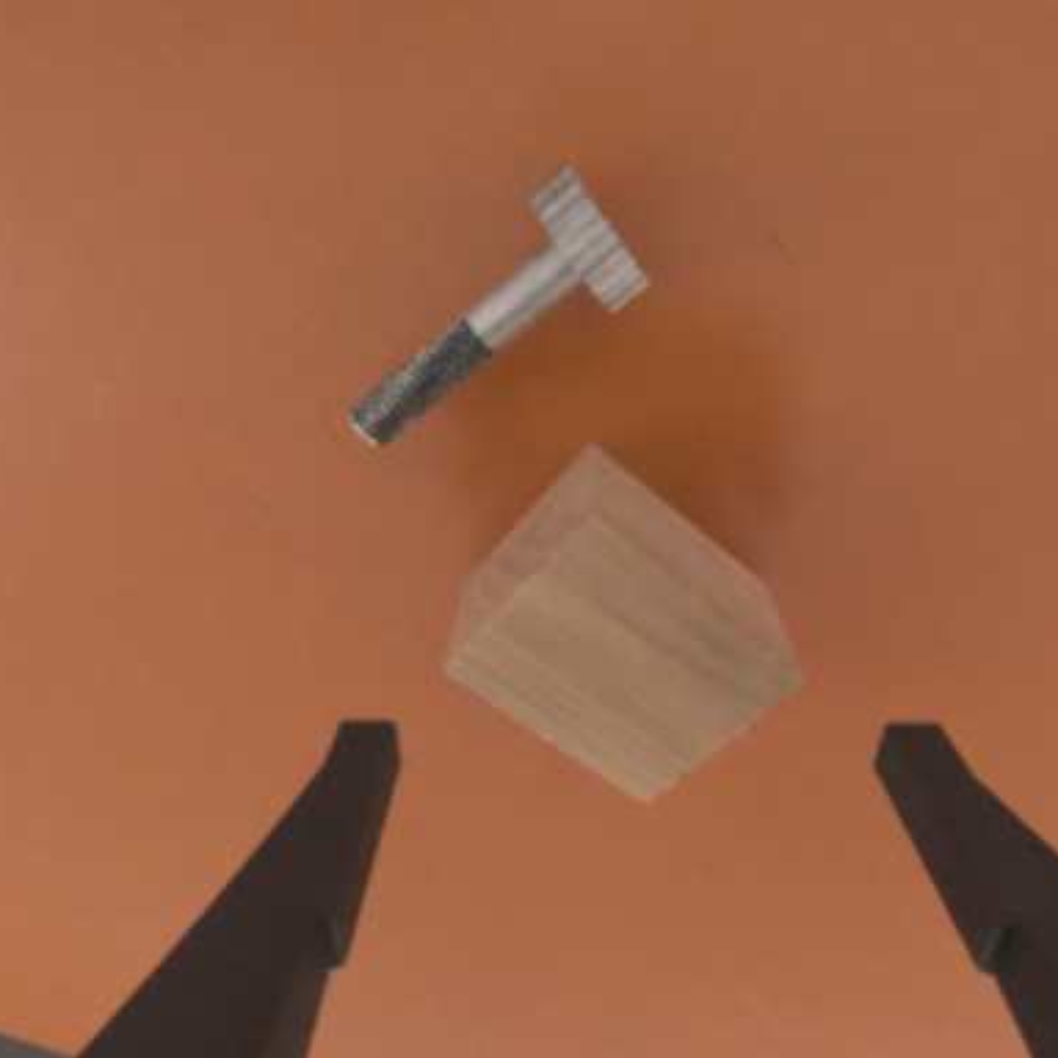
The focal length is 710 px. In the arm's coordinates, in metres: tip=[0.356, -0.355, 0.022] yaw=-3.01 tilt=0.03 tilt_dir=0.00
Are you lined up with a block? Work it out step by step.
Block: at (620, 631)
Spot straight below the gripper: (632, 687)
Error right in the picture ≈ -0.002 m
Error up in the picture ≈ 0.009 m
Picture right, in the arm's axes = (cos(yaw), sin(yaw)) = (cos(-3.01), sin(-3.01)) = (-0.991, -0.131)
Picture up, in the arm's axes = (-sin(yaw), cos(yaw)) = (0.131, -0.991)
Move = error right · picture right + error up · picture up = -0.002 · (-0.991, -0.131) + 0.009 · (0.131, -0.991) = (0.003, -0.009) m
Target = tip + move = (0.356, -0.355) + (0.003, -0.009) = (0.359, -0.364) m
Length of the move = √(0.003² + (-0.009)²) = 0.009 m
Lined up (within 0.02 m)? 0.009 < 0.02, so yes
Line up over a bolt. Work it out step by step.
Bolt: at (509, 308)
Spot straight below the gripper: (632, 687)
Error right in the picture ≈ -0.018 m
Error up in the picture ≈ 0.052 m
Picture right, in the arm's axes = (cos(yaw), sin(yaw)) = (cos(-3.01), sin(-3.01)) = (-0.991, -0.131)
Picture up, in the arm's axes = (-sin(yaw), cos(yaw)) = (0.131, -0.991)
Move = error right · picture right + error up · picture up = -0.018 · (-0.991, -0.131) + 0.052 · (0.131, -0.991) = (0.025, -0.049) m
Target = tip + move = (0.356, -0.355) + (0.025, -0.049) = (0.381, -0.404) m
Length of the move = √(0.025² + (-0.049)²) = 0.055 m
Already lined up (within 0.02 m)? 0.055 ≥ 0.02, so no
